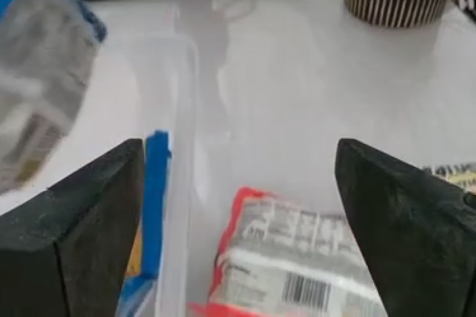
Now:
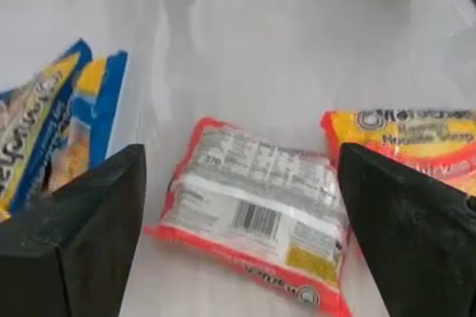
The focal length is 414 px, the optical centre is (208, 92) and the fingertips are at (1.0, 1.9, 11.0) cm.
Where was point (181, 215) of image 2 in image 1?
[230, 292]
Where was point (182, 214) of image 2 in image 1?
[231, 290]
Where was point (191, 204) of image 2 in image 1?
[239, 279]
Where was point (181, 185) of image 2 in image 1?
[227, 260]
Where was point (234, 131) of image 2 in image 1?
[275, 201]
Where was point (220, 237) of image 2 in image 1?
[272, 312]
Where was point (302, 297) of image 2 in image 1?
out of view
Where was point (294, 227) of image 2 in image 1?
[345, 298]
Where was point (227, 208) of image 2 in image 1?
[275, 281]
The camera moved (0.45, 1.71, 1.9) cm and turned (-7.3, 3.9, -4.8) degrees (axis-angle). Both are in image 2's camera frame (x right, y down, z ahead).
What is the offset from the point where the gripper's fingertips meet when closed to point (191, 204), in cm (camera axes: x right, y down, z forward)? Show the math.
Match in image 1: (239, 279)
Lens distortion: small, but there's too little parallax to triangulate reliably
Depth ~ 28.4 cm
Right of the camera = (x - centre x) * depth / focal length = (191 - 208) * 28.4 / 414 = -1.2 cm
Down from the camera = (y - centre y) * depth / focal length = (204 - 92) * 28.4 / 414 = 7.7 cm
Offset = (right, down, depth) - fingertips = (-1.2, 7.7, 28.4) - (1.0, 1.9, 11.0) = (-2.2, 5.8, 17.4) cm
Between the fingers? no
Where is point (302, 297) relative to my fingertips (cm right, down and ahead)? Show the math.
Match in image 1: out of view, so can't triangulate
Depth ~ 26.2 cm
Right of the camera = (x - centre x) * depth / focal length = (302 - 208) * 26.2 / 414 = 5.9 cm
Down from the camera = (y - centre y) * depth / focal length = (297 - 92) * 26.2 / 414 = 13.0 cm
Offset = (right, down, depth) - fingertips = (5.9, 13.0, 26.2) - (1.0, 1.9, 11.0) = (4.9, 11.1, 15.2) cm
Between the fingers? no
